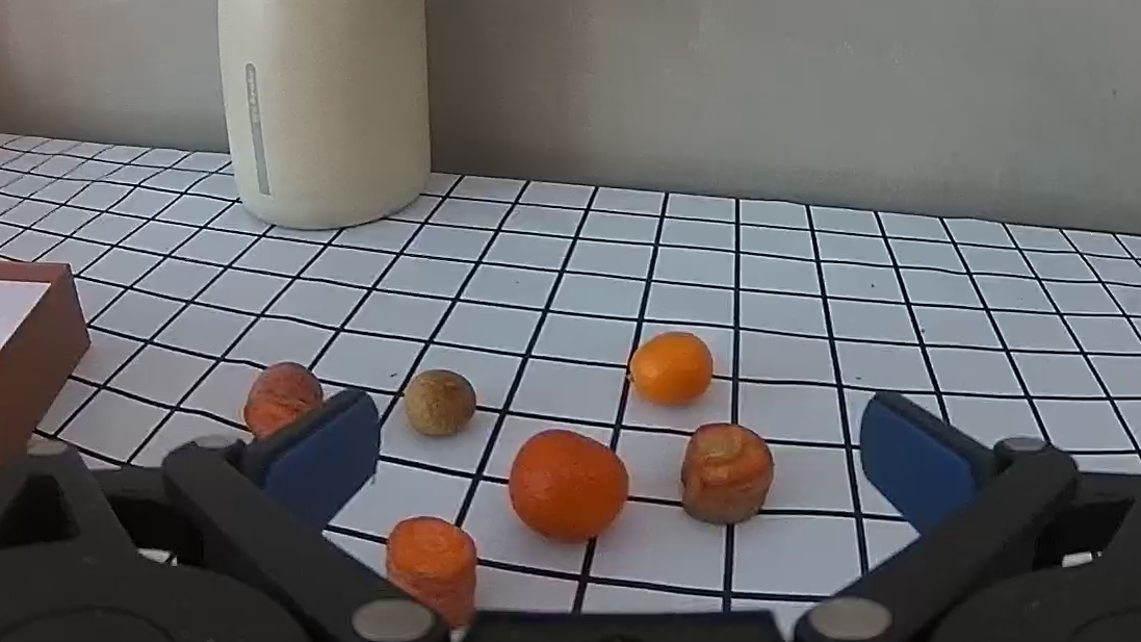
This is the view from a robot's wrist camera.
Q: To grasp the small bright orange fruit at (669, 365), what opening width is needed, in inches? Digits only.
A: 1.3
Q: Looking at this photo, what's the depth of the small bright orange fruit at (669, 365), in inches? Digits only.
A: 12.2
